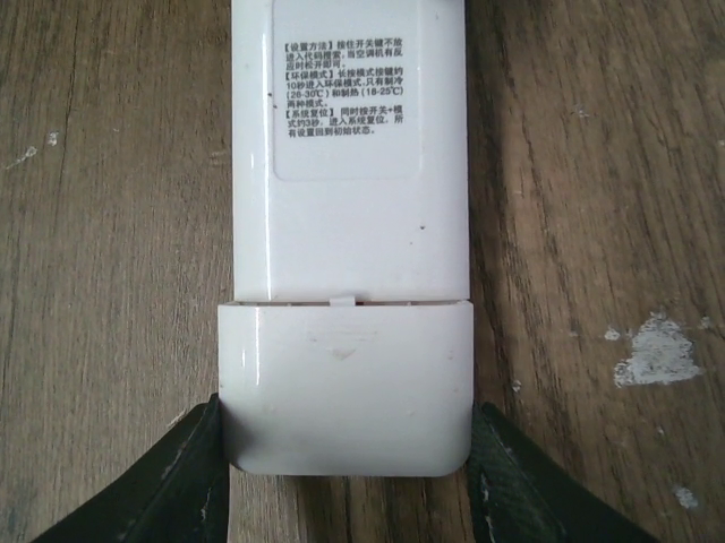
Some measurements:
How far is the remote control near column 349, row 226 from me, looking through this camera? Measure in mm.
91
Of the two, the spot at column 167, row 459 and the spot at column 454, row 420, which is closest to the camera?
spot at column 167, row 459
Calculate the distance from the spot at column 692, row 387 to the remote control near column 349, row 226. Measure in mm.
91
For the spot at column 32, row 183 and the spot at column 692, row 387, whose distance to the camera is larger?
spot at column 32, row 183
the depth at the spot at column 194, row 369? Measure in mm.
120
